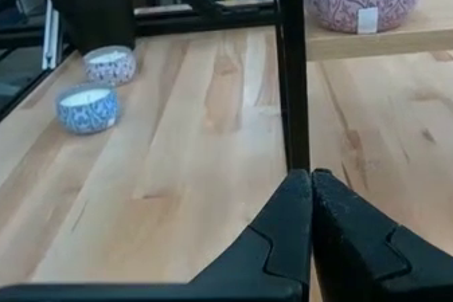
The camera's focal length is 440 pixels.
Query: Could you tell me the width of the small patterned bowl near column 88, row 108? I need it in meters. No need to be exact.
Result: 0.06 meters
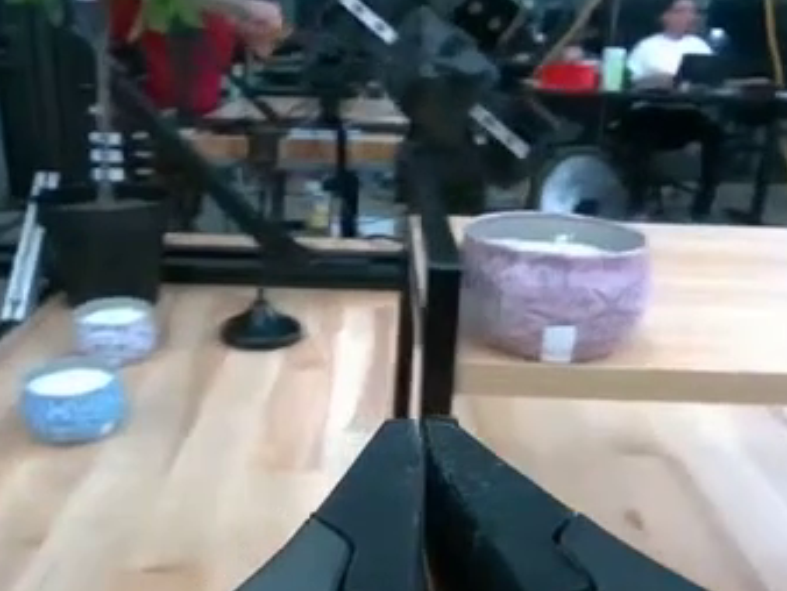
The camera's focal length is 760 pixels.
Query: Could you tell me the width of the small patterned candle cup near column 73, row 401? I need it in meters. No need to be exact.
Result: 0.06 meters
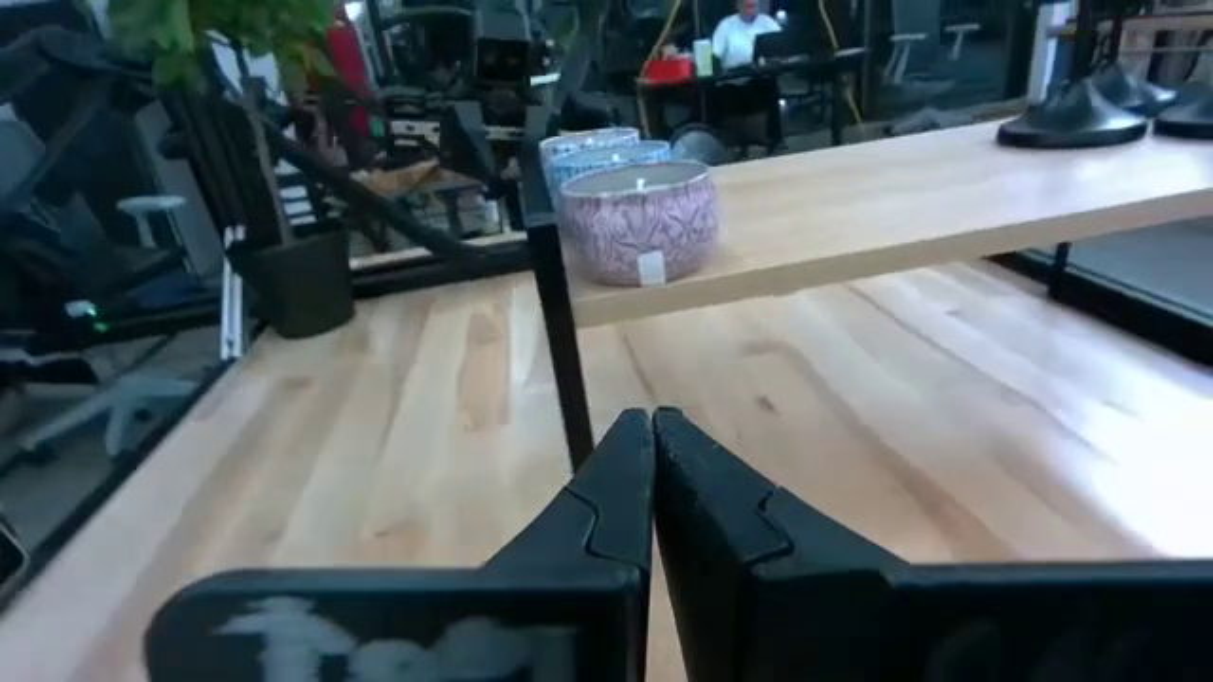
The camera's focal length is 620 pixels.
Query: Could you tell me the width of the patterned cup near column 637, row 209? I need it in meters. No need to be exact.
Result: 0.05 meters
